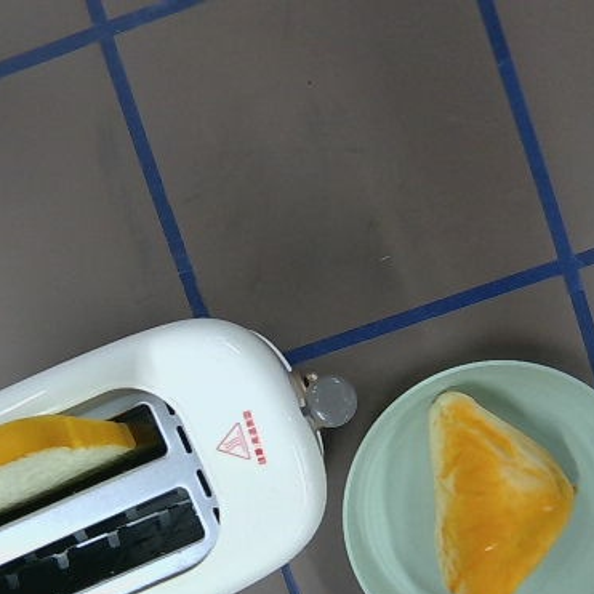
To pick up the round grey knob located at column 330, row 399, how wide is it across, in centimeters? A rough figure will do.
2 cm

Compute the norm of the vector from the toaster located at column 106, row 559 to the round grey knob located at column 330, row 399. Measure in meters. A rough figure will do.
0.14 m

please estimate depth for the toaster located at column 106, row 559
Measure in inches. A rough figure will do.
15 in

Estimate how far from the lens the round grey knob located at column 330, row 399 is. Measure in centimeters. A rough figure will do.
35 cm

